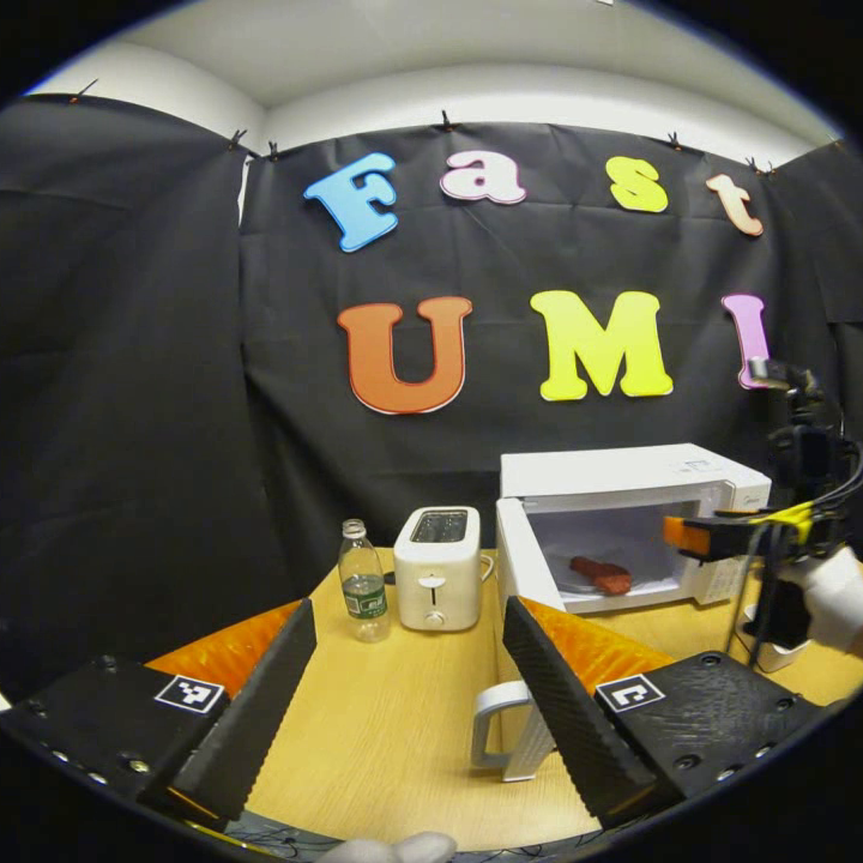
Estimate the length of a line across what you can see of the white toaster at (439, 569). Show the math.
Actual size ~ 11.6 cm
Endpoints: (394, 569), (481, 569)
Apparent size = 481 - 394 = 87 px
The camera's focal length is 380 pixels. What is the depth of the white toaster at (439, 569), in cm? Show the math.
Distance = focal length * actual size / apparent size = 380 * 11.6 / 87 = 50.7 cm
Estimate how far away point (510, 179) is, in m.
0.770
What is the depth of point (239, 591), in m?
0.763
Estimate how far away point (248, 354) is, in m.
0.814
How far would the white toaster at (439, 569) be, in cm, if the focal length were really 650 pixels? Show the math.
Distance = focal length * actual size / apparent size = 650 * 11.6 / 87 = 86.7 cm
